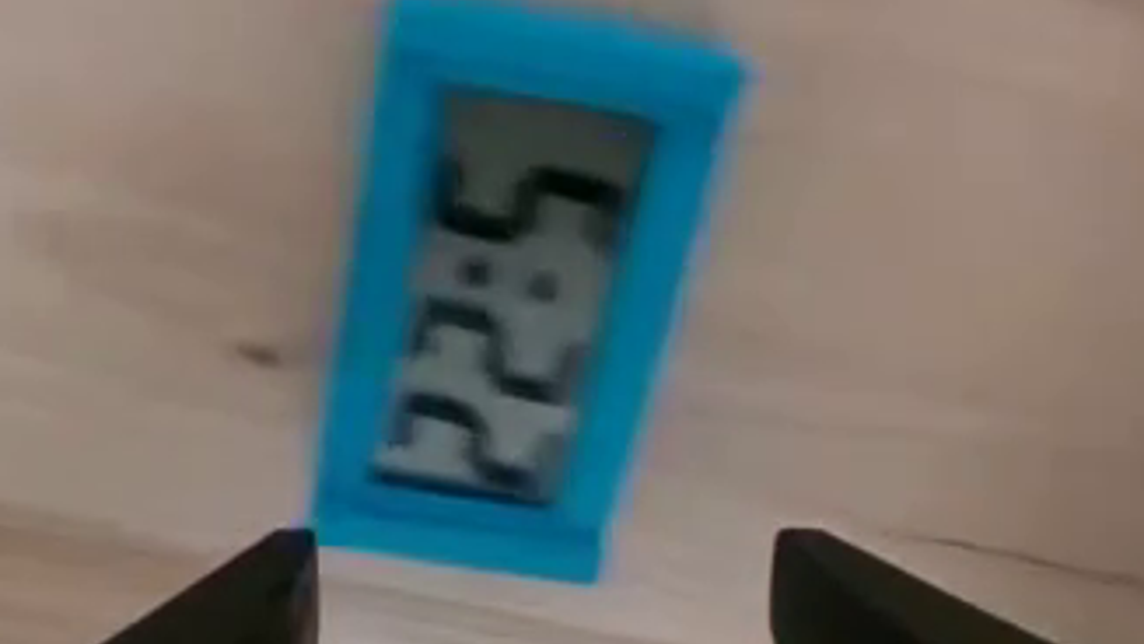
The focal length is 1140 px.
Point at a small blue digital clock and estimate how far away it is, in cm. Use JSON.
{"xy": [523, 337], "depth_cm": 12.5}
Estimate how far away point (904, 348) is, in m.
0.141
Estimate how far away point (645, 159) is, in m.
0.116
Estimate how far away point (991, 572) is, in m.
0.157
